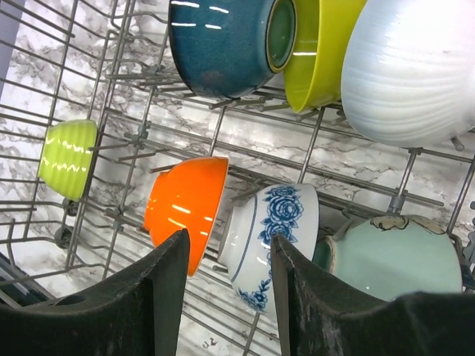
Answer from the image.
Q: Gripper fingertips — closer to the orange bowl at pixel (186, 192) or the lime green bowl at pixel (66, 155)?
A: The orange bowl
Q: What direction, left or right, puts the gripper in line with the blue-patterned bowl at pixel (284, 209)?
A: Right
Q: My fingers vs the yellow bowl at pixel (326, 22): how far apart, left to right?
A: Right 6.1 cm
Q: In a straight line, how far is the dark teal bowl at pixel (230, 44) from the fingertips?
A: 16.1 cm
